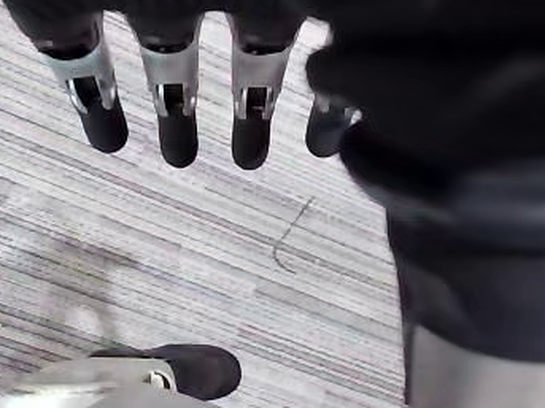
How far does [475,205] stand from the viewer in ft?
0.21

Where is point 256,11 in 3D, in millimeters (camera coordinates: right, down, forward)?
(-3, -35, 94)

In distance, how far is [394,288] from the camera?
660mm

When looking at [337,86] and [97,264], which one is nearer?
[337,86]

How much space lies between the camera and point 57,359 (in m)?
0.51

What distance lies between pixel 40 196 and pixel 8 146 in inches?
2.61

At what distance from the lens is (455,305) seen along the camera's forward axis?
0.07 meters

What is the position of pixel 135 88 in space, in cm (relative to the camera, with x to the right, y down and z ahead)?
(-17.1, -14.2, 61.5)

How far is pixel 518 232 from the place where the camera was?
6.4 cm

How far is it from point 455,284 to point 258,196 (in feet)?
1.85

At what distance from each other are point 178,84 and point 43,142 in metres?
0.47

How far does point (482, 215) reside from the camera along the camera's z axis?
0.06m

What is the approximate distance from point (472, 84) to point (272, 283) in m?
0.56

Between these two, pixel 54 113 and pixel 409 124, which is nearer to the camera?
pixel 409 124

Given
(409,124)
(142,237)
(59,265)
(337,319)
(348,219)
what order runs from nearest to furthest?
(409,124)
(59,265)
(142,237)
(337,319)
(348,219)

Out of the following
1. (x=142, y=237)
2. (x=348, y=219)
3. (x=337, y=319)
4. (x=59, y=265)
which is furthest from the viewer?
(x=348, y=219)

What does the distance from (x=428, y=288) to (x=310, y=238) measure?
0.57 m

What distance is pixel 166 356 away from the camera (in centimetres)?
53.6

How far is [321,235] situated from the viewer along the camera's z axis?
647 millimetres

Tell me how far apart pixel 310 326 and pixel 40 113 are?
418 millimetres

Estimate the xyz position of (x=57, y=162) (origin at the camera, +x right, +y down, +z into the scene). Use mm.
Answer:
(-253, -48, 561)

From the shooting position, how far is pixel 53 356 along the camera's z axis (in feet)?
1.66

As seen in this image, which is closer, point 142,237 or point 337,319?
point 142,237
